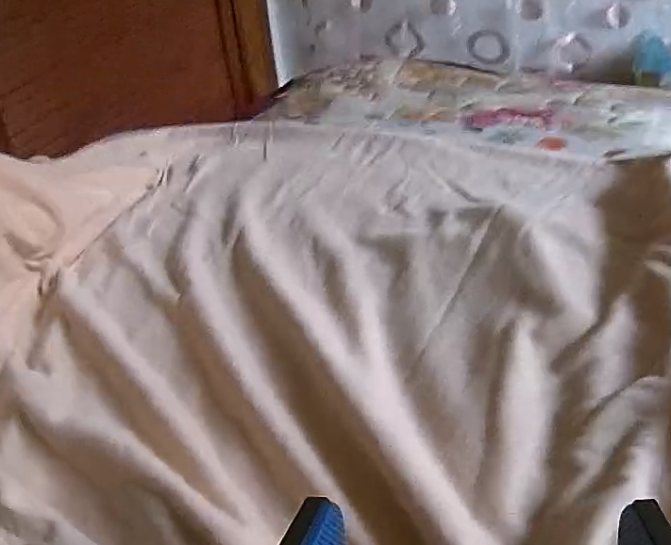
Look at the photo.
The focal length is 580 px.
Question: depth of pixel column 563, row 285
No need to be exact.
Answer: about 26 centimetres

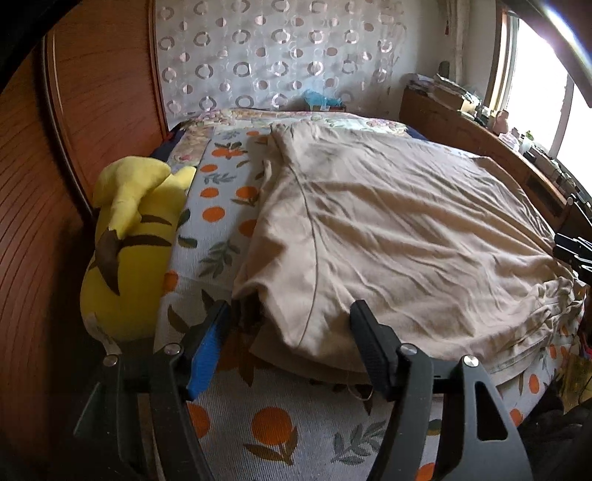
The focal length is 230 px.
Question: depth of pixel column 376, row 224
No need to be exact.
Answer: about 16 centimetres

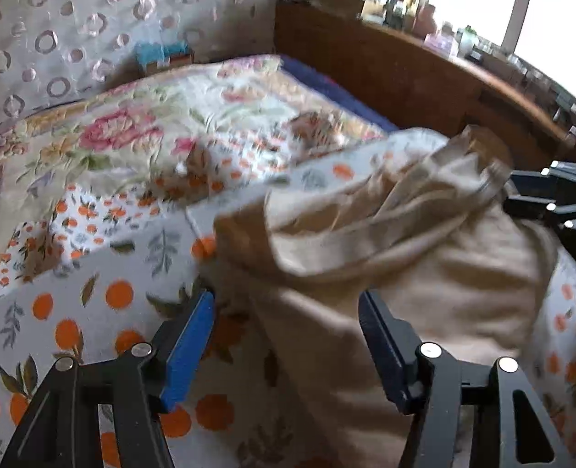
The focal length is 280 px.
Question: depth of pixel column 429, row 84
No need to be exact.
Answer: about 105 centimetres

